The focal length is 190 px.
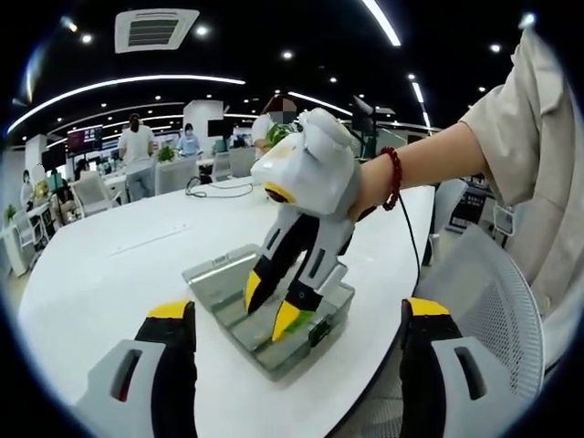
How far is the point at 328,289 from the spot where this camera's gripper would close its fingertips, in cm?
3.9

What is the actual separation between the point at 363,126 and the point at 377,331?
7.032 ft

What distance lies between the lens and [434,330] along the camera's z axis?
0.200 ft

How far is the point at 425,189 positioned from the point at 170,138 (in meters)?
5.951

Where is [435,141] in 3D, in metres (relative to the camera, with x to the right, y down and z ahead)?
(0.148, -0.081, 0.154)

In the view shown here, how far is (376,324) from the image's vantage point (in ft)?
0.749

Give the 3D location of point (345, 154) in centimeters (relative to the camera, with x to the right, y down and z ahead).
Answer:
(3.4, -4.4, 12.6)

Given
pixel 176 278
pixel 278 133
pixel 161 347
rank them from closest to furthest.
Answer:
pixel 161 347, pixel 176 278, pixel 278 133

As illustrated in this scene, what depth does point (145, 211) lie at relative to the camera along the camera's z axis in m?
0.632

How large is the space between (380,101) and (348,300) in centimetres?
595.8

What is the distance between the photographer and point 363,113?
185.4cm

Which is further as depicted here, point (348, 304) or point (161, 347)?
point (348, 304)

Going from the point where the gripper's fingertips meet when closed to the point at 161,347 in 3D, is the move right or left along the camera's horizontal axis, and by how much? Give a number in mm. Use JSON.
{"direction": "left", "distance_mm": 59}

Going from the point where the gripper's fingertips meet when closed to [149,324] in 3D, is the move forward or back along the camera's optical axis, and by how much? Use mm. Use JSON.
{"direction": "back", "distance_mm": 56}

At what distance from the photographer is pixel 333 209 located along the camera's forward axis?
13.9 cm

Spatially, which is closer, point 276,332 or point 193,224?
point 276,332

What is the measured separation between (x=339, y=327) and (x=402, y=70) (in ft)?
15.910

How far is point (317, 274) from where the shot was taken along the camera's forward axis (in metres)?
0.151

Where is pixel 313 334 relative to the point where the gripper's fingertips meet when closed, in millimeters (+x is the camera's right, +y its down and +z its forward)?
(14, 66, 63)

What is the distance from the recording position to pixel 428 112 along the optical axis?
405.7cm

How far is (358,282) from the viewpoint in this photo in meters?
0.320

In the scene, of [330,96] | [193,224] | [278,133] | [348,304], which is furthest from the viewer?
[330,96]

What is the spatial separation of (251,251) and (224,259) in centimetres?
5.7

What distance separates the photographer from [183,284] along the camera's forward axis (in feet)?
0.950

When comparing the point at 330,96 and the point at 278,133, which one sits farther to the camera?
the point at 330,96

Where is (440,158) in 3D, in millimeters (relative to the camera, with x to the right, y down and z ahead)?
(150, -62, 153)

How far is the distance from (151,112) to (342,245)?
6.703m
